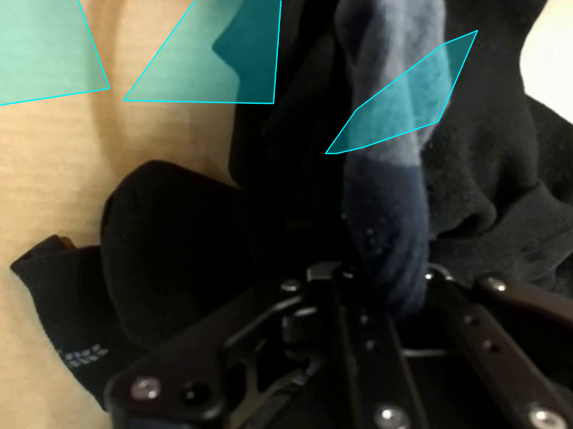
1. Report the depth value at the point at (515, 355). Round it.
The point at (515, 355) lies at roughly 9 cm from the camera.
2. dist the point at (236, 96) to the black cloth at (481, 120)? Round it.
The Euclidean distance from the point at (236, 96) to the black cloth at (481, 120) measures 10 cm.
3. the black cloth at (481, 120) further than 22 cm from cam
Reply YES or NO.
NO
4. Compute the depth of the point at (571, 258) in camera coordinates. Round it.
The point at (571, 258) has a depth from the camera of 19 cm.
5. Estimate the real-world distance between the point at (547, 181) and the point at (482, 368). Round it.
The point at (547, 181) and the point at (482, 368) sit about 13 cm from each other.
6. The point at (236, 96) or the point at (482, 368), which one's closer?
Between the point at (482, 368) and the point at (236, 96), the one closer to the camera is the point at (482, 368).
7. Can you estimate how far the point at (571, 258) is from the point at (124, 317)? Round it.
The distance from the point at (124, 317) to the point at (571, 258) is 20 cm.
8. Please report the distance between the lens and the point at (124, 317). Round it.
The image puts the point at (124, 317) at a depth of 19 cm.
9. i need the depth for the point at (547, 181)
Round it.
From where the picture was taken, the point at (547, 181) is about 19 cm away.
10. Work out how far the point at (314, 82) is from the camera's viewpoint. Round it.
The point at (314, 82) appears at a camera distance of 16 cm.
